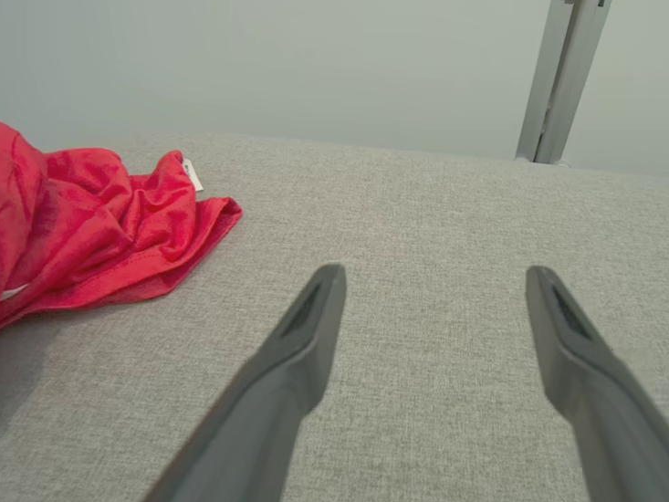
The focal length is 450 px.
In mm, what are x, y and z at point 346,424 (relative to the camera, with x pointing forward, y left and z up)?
(189, -5, -73)

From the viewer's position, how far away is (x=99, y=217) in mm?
252

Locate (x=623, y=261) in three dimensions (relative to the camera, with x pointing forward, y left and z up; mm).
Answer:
(256, -184, -7)

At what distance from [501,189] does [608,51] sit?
39.5cm

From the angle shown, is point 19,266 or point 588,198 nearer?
point 19,266

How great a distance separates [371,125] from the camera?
2.235 feet

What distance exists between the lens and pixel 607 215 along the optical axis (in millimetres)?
301

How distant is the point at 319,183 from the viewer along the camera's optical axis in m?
0.345

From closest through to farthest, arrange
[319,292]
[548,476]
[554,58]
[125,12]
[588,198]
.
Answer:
[319,292] → [548,476] → [588,198] → [554,58] → [125,12]

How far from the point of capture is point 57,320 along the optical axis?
24.5 centimetres

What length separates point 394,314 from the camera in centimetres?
23.3

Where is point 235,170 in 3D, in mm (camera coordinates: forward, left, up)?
(366, 75, 63)

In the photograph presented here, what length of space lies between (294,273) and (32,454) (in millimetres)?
136

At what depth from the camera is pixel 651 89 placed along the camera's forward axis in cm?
56.7

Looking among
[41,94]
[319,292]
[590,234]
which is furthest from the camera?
[41,94]

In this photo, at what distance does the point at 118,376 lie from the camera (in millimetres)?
217

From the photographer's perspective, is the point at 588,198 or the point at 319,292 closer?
the point at 319,292

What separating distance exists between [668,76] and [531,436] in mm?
632

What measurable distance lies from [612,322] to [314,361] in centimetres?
20.7

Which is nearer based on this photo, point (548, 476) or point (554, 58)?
point (548, 476)

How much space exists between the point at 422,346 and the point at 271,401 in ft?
0.506

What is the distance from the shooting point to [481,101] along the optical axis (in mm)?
629

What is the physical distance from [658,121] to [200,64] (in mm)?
678
